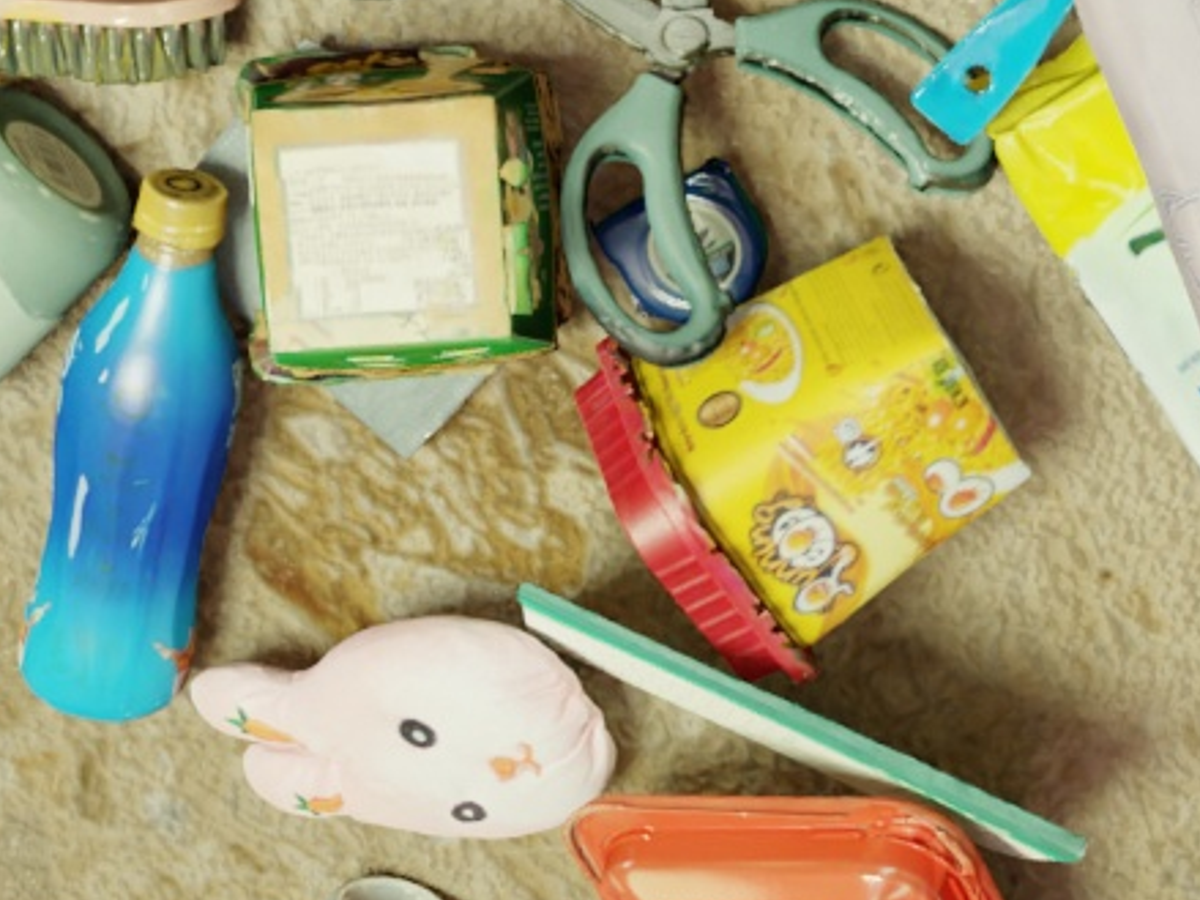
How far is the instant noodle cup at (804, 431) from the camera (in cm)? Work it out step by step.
Edges: (603, 344), (808, 679)
Real size ≈ 13.7 cm
Size in pixels = sqrt((808 - 603)^2 + (679 - 344)^2) = 393 px
Focal length ≈ 2510 px
Depth = focal length * real size / size in pixels = 2510 * 13.7 / 393 = 87.5 cm
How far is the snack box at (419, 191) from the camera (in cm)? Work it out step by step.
Edges: (404, 45), (404, 374)
Real size ≈ 11.0 cm
Size in pixels = 374 - 45 = 329 px
Depth = focal length * real size / size in pixels = 2510 * 11.0 / 329 = 83.9 cm
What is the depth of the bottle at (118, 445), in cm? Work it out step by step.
Edges: (191, 169), (89, 721)
Real size ≈ 20.7 cm
Size in pixels = sqrt((191 - 89)^2 + (721 - 169)^2) = 561 px
Depth = focal length * real size / size in pixels = 2510 * 20.7 / 561 = 92.6 cm
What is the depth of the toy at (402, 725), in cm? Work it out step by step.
Edges: (193, 709), (601, 709)
Real size ≈ 15.7 cm
Size in pixels = 601 - 193 = 408 px
Depth = focal length * real size / size in pixels = 2510 * 15.7 / 408 = 96.6 cm
